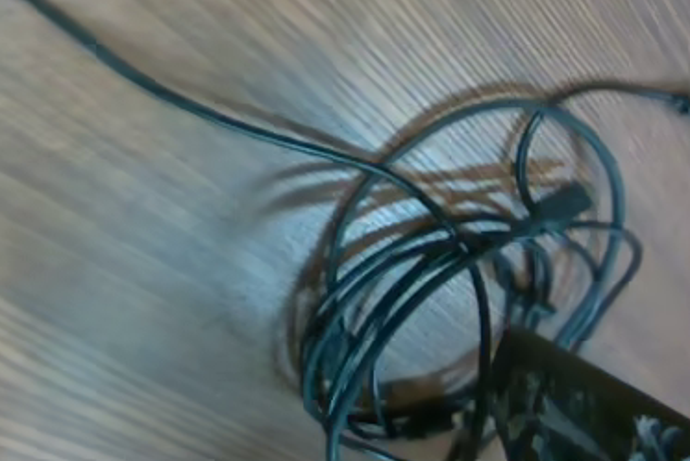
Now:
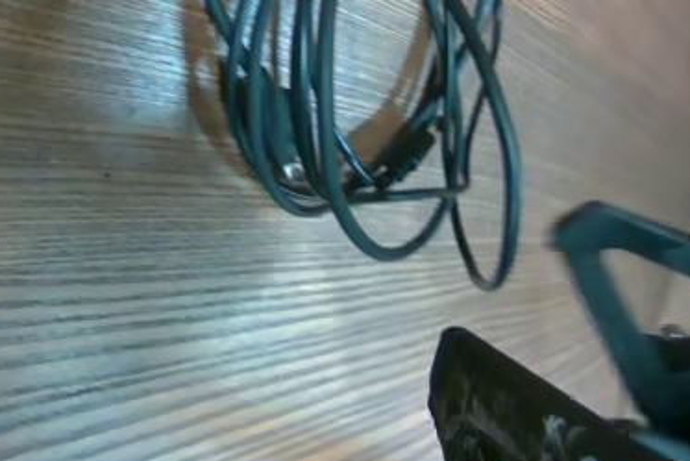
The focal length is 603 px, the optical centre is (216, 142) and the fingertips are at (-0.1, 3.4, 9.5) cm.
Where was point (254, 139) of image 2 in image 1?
[313, 353]
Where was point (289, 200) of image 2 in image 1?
[316, 405]
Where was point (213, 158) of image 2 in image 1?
[281, 349]
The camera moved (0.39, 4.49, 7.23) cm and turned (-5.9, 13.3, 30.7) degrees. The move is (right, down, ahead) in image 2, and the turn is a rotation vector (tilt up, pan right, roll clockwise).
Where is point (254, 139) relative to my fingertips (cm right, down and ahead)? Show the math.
In image 1: (313, 353)
Lens distortion: small
Without the rotation = (313, 353) rotated by (5.9, -13.3, -30.7) degrees = (251, 245)
Disparity in y = 245 - 139 = 106 px
Pixels from centre = 245 - 142 = 103 px
Depth = (focal length · move down - pixels from centre · move ahead) / disparity = (603 · 4.49 - 103 · 7.23) / 106 = (2707.47 - 744.69) / 106 = 1962.78 / 106 = 18.5 cm
Right of the camera = (x - centre x) · depth / focal length = (254 - 216) · 18.5 / 603 = 1.2 cm
Down from the camera = (y - centre y) · depth / focal length = (139 - 142) · 18.5 / 603 = -0.1 cm
Offset = (right, down, depth) - fingertips = (1.2, -0.1, 18.5) - (-0.1, 3.4, 9.5) = (1.3, -3.5, 9.0) cm
Is that point where the fingertips would close? no
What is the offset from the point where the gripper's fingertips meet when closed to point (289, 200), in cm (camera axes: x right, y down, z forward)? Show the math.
In image 1: (316, 405)
Lens distortion: small
Without the rotation = (316, 405) rotated by (5.9, -13.3, -30.7) degrees = (277, 283)
Disparity in y = 283 - 200 = 83 px
Pixels from centre = 283 - 142 = 141 px
Depth = (focal length · move down - pixels from centre · move ahead) / disparity = (603 · 4.49 - 141 · 7.23) / 83 = (2707.47 - 1019.43) / 83 = 1688.04 / 83 = 20.3 cm
Right of the camera = (x - centre x) · depth / focal length = (289 - 216) · 20.3 / 603 = 2.5 cm
Down from the camera = (y - centre y) · depth / focal length = (200 - 142) · 20.3 / 603 = 2.0 cm
Offset = (right, down, depth) - fingertips = (2.5, 2.0, 20.3) - (-0.1, 3.4, 9.5) = (2.6, -1.4, 10.8) cm
Is that point where the fingertips would close? no
